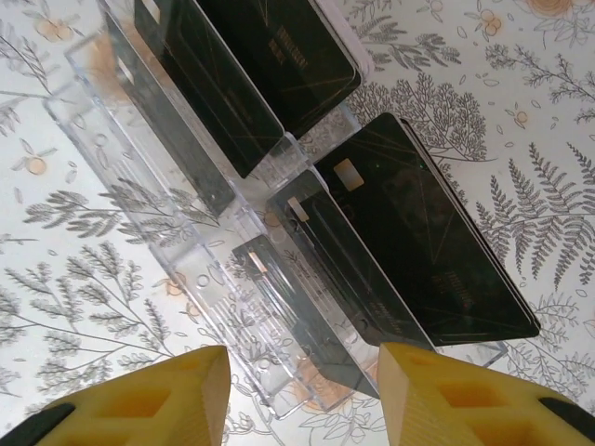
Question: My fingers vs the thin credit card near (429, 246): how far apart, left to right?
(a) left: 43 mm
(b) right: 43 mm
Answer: (b)

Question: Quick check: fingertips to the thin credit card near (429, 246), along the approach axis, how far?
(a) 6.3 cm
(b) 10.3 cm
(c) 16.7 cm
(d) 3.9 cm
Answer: (d)

